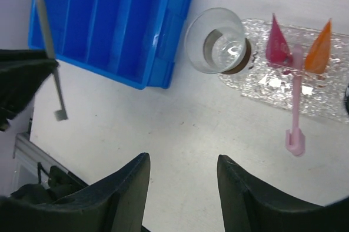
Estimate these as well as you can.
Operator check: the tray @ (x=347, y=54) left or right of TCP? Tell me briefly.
Compared with the jaws, the tray @ (x=347, y=54) is off to the right.
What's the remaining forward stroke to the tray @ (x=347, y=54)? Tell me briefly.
The axial distance from the jaws to the tray @ (x=347, y=54) is 208 mm.
